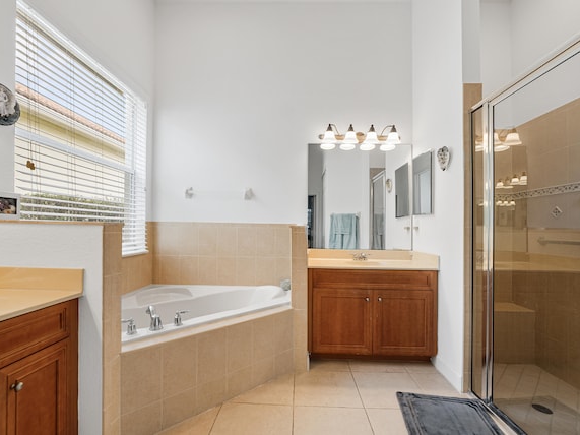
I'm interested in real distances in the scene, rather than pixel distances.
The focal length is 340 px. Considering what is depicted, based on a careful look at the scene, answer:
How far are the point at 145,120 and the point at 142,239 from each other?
111 centimetres

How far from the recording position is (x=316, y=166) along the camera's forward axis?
10.7ft

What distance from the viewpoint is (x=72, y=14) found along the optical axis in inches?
83.7

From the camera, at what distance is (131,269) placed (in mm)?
2824

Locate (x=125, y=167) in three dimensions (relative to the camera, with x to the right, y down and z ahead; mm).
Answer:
(-1397, -426, 2851)

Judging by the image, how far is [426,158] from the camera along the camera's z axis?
9.36ft

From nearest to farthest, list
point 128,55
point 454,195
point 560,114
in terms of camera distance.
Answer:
1. point 560,114
2. point 454,195
3. point 128,55

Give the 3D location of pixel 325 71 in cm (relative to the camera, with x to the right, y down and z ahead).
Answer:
(34, -141, 327)

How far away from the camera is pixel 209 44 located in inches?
128

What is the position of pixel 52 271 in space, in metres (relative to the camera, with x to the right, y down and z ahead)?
(-1.02, 0.23, 1.44)

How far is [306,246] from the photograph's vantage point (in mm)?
2536

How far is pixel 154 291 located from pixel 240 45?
2.43 m

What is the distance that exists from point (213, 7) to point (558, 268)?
344cm

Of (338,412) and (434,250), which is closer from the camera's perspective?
(338,412)

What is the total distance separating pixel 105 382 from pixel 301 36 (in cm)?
319

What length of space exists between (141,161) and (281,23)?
6.16ft

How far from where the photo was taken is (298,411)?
2.02 meters

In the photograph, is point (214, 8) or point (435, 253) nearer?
point (435, 253)

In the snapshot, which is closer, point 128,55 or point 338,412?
point 338,412

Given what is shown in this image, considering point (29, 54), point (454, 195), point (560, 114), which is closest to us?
point (560, 114)

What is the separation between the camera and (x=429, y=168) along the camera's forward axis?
9.16ft

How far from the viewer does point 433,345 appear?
264 cm

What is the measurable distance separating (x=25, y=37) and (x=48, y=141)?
557 millimetres
